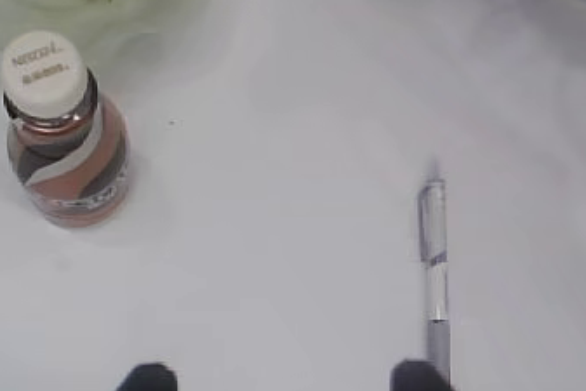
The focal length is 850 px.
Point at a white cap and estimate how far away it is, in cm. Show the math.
Position in the image: (46, 79)
Edges: (45, 32), (45, 119)
Apparent span = 119 - 32 = 87 px
Actual span ≈ 3.4 cm
Depth = focal length * actual span / apparent span = 850 * 3.4 / 87 = 33.2 cm
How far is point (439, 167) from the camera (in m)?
0.52
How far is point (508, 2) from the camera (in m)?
0.55
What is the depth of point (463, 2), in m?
0.55
